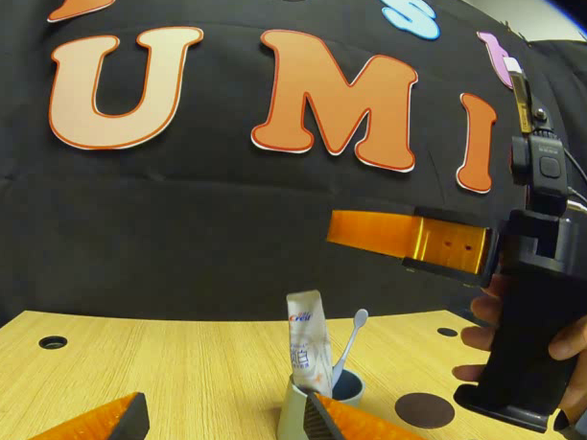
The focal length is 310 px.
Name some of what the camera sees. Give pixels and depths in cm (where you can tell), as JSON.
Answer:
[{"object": "toothbrush", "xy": [361, 319]}, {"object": "dark round coaster", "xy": [424, 410], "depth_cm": 33.7}, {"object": "cup", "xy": [296, 421]}, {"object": "toothpaste", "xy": [310, 340]}, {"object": "desk", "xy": [190, 373], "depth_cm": 39.4}]

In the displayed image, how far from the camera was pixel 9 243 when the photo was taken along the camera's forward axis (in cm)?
42.4

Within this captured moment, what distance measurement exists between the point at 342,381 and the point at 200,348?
292mm

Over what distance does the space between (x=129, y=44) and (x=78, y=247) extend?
486mm

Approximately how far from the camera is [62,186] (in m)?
0.458

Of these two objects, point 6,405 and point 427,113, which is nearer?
point 6,405

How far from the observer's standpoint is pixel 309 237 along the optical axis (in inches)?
25.17

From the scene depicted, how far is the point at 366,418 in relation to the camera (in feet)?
0.349

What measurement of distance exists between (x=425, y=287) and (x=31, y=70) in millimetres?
1125

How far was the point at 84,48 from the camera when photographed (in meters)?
0.425

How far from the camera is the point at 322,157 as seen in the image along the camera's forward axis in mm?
618

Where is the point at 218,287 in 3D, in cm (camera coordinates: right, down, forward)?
(-15.1, 15.4, 59.4)

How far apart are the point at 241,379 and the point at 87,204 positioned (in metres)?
0.451

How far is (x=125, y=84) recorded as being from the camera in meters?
0.470

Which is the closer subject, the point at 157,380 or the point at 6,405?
the point at 6,405

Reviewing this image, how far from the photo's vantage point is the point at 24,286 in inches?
17.58

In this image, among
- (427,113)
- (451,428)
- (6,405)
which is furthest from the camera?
(427,113)

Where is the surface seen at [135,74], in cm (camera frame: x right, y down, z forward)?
(-27.5, -33.4, 47.3)
